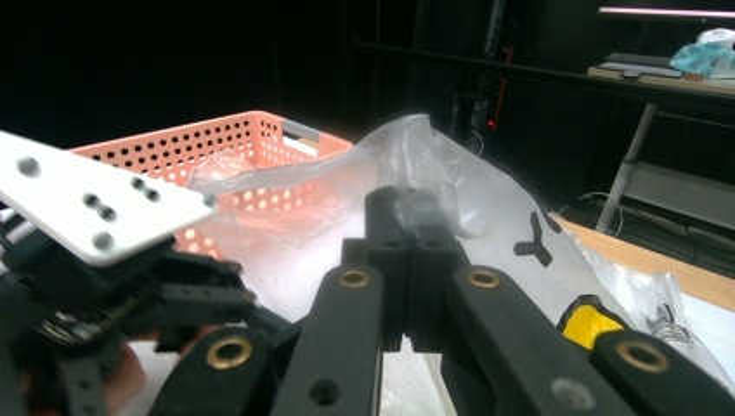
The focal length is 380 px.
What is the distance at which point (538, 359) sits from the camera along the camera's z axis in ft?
0.175

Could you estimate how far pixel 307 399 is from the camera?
0.047 m

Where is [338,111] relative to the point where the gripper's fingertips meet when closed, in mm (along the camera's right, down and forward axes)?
(-117, -381, 1360)

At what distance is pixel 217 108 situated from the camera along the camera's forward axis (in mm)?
1187

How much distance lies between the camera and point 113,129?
0.970 m

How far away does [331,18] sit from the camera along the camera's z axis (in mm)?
1362

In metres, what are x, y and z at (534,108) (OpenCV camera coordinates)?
(0.777, -0.460, 1.738)

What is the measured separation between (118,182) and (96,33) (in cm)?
97.9

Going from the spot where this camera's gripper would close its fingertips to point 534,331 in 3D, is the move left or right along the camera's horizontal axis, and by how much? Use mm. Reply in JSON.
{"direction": "right", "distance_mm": 18}

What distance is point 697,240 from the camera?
1.538m

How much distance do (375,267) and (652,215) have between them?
5.757 feet

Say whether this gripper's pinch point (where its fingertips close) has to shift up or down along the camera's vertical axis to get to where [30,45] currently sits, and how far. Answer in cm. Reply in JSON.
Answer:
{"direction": "up", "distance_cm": 34.8}

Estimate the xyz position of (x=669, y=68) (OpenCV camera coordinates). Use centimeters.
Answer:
(85.5, -39.3, 105.5)

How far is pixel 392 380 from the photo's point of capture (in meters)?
0.258

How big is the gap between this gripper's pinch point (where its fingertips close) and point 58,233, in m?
0.115

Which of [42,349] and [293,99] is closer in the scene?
[42,349]

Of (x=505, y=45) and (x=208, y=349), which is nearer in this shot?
(x=208, y=349)

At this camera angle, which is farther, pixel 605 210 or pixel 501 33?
pixel 501 33

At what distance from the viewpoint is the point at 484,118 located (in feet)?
6.374

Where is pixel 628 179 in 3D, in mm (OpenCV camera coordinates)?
(999, -108, 1430)

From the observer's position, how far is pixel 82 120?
2.988 ft

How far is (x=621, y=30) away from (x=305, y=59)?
1.245m

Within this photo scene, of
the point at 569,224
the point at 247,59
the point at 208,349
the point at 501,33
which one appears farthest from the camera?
the point at 501,33

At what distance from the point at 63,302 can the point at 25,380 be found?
1.08 inches

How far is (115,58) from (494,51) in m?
1.644

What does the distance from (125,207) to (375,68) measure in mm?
1446

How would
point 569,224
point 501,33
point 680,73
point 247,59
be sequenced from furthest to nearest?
point 501,33, point 247,59, point 680,73, point 569,224
